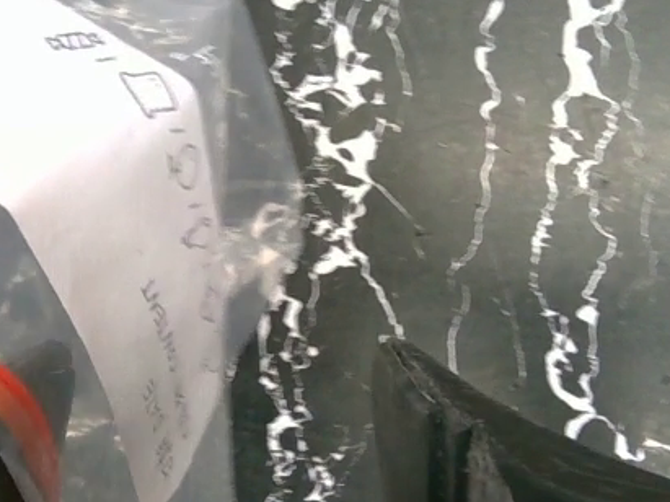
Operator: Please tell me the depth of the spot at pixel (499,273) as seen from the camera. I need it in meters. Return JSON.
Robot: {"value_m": 0.317}
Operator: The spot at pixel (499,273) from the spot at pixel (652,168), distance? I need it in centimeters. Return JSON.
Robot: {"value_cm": 7.3}
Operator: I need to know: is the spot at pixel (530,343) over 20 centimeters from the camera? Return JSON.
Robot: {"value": true}
